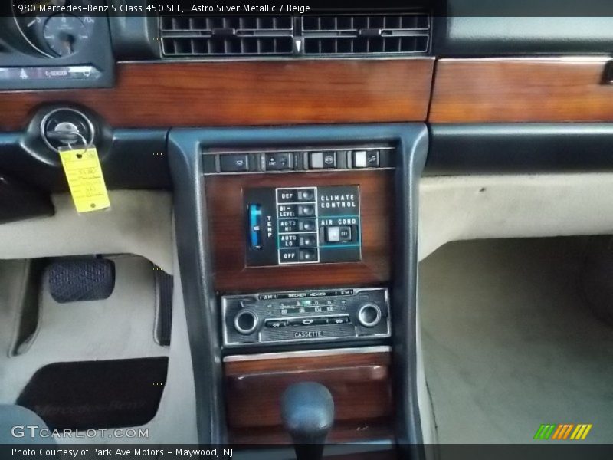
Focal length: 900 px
Operator: quick q: the yellow key tag at (x=85, y=179) farther from cam than the black floor mat at (x=96, y=393)?
Robot: No.
Operator: Is the gap between the camera and the wood veneer console trim at (x=332, y=372) smaller than 50 inches?
Robot: Yes.
Operator: What is the range offset of the spot at pixel (x=441, y=306) behind the wood grain trim panel at (x=308, y=272)? Give it in inches.
Robot: 16.7
Operator: The spot at pixel (x=33, y=200) or the spot at pixel (x=473, y=269): which one is farther away from the camera?
Robot: spot at pixel (x=473, y=269)
Operator: Distance from camera to the spot at pixel (x=594, y=374) minus distance to the car radio at (x=306, y=317): what is it? Give it in inches.
Robot: 12.8
